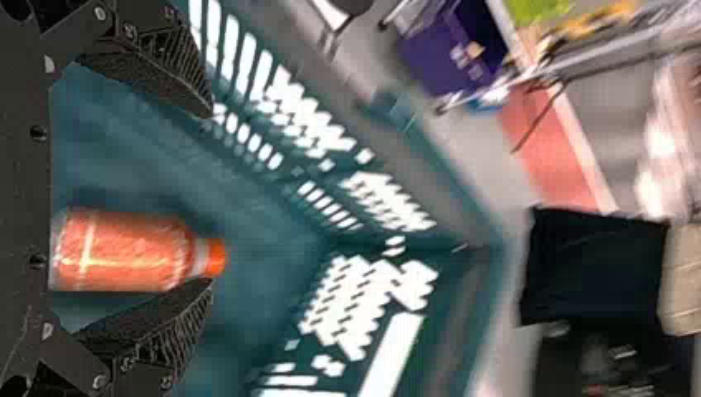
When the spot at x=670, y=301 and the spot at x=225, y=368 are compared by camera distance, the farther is the spot at x=670, y=301.
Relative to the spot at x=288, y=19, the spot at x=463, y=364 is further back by 6.1cm.
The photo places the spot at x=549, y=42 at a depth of 170.5cm.
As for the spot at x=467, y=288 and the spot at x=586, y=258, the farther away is the spot at x=586, y=258.
